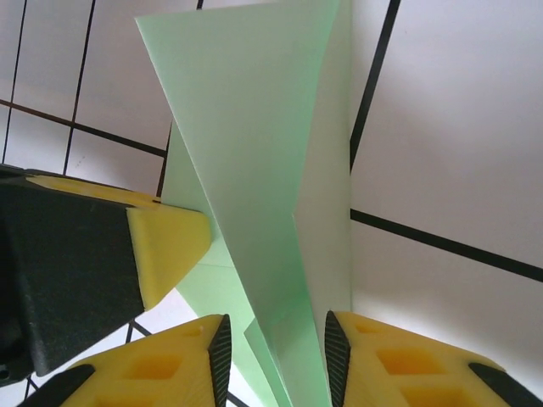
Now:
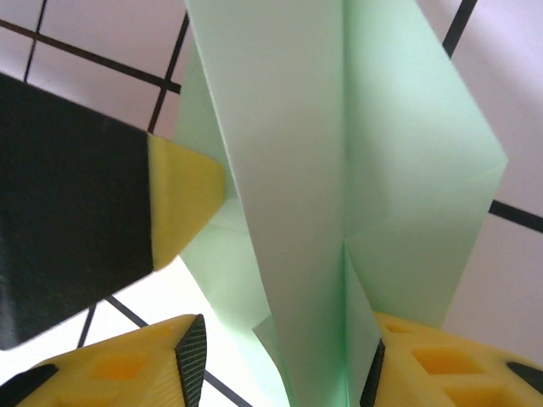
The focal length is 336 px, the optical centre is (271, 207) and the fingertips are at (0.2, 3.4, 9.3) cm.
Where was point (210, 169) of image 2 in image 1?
[194, 221]
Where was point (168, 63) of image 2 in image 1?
[167, 138]
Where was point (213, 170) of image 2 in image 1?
[197, 221]
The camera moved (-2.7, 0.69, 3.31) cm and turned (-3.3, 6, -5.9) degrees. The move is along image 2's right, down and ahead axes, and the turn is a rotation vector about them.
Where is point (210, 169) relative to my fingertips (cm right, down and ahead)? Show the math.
Same point in image 1: (194, 221)
Lens distortion: small
Without the rotation = (194, 221) rotated by (3.3, -6, 5.9) degrees = (156, 192)
Parallax in x = 156 - 210 = -54 px
Pixels from centre = 156 - 271 = -115 px
Depth = (focal length * move right - pixels from centre * move ahead) / parallax = (336 * (-2.7) - (-115) * 3.31) / (-54) = (-907.2 - (-380.65)) / (-54) = -526.55 / (-54) = 9.8 cm
Right of the camera = (x - centre x) * depth / focal length = (210 - 271) * 9.8 / 336 = -1.8 cm
Down from the camera = (y - centre y) * depth / focal length = (169 - 207) * 9.8 / 336 = -1.1 cm
Offset = (right, down, depth) - fingertips = (-1.8, -1.1, 9.8) - (0.2, 3.4, 9.3) = (-2.0, -4.5, 0.5) cm
Between the fingers? no
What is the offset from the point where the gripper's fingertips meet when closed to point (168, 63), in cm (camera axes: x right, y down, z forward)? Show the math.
Same point in image 1: (167, 138)
Lens distortion: small
Without the rotation = (167, 138) rotated by (3.3, -6, 5.9) degrees = (134, 102)
Parallax in y = 102 - 63 = 39 px
Pixels from centre = 102 - 207 = -105 px
Depth = (focal length * move down - pixels from centre * move ahead) / parallax = (336 * 0.69 - (-105) * 3.31) / 39 = (231.84 - (-347.55)) / 39 = 579.39 / 39 = 14.9 cm
Right of the camera = (x - centre x) * depth / focal length = (168 - 271) * 14.9 / 336 = -4.6 cm
Down from the camera = (y - centre y) * depth / focal length = (63 - 207) * 14.9 / 336 = -6.4 cm
Offset = (right, down, depth) - fingertips = (-4.6, -6.4, 14.9) - (0.2, 3.4, 9.3) = (-4.8, -9.8, 5.6) cm
Between the fingers? no
